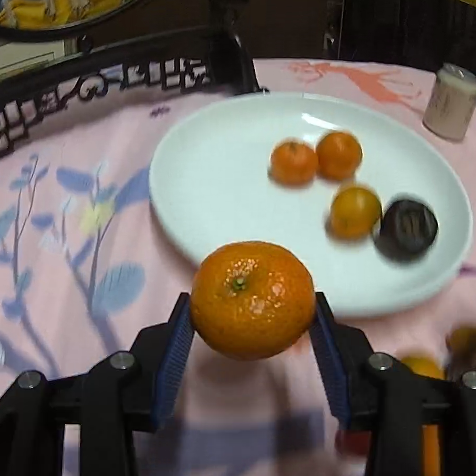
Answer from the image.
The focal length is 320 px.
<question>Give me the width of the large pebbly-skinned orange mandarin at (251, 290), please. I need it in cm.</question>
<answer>about 4.2 cm</answer>
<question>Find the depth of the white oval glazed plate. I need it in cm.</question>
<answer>about 25.0 cm</answer>
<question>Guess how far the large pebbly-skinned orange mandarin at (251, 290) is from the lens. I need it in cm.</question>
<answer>about 9.9 cm</answer>
